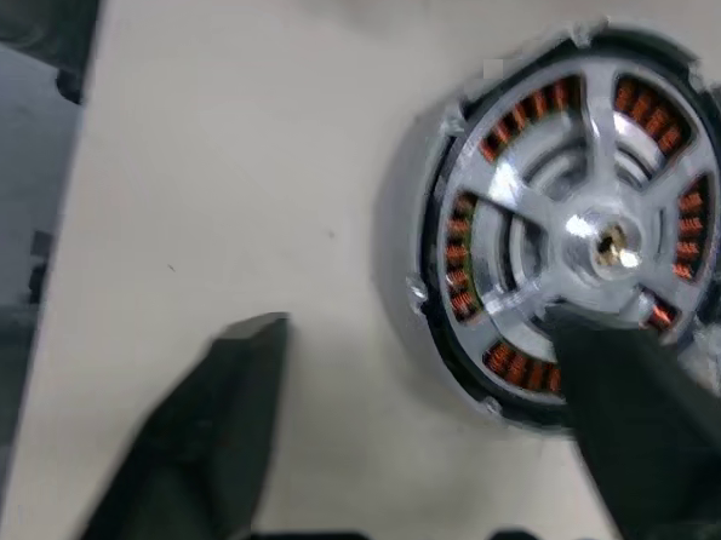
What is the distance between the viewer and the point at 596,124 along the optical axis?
10.4cm

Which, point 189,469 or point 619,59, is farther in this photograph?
point 619,59

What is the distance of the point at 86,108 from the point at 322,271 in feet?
0.201

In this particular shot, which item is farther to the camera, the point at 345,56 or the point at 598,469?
the point at 345,56

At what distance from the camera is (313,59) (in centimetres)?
10.8

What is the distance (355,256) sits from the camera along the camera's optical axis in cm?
11.4

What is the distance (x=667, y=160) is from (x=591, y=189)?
3.0 centimetres

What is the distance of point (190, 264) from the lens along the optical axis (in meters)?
0.104

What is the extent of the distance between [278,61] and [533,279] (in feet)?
0.245

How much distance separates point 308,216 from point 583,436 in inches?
2.83

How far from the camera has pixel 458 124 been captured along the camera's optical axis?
10.1 centimetres

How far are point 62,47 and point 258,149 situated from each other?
0.141 ft

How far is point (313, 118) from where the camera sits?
10.9cm

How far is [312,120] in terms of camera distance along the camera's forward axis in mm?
109

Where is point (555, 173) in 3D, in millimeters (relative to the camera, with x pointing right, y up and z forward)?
(43, 21, 103)

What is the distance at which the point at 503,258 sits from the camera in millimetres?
104

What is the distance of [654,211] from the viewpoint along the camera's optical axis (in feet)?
0.344

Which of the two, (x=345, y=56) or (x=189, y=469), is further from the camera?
(x=345, y=56)

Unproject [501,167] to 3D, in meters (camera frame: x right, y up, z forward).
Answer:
(0.030, 0.022, 0.101)

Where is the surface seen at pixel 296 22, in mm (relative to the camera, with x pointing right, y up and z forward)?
(-14, 55, 106)

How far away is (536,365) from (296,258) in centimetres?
6.0
